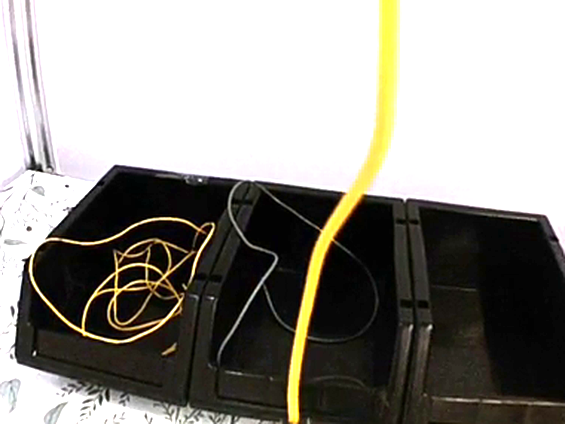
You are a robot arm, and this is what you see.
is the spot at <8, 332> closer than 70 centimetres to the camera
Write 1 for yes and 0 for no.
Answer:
1
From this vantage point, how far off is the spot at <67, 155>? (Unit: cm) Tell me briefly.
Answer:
Estimated at 61.5 centimetres.
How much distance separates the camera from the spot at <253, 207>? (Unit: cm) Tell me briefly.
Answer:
Estimated at 36.5 centimetres.
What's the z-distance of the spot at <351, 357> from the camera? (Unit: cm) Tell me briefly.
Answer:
Looks like 34.5 centimetres.
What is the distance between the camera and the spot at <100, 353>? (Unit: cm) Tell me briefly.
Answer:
Roughly 28.7 centimetres from the viewpoint.
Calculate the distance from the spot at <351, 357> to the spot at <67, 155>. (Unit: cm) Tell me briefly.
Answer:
Roughly 45.8 centimetres in a straight line.
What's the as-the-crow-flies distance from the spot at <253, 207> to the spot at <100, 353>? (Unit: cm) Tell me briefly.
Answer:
My estimate is 14.9 centimetres.
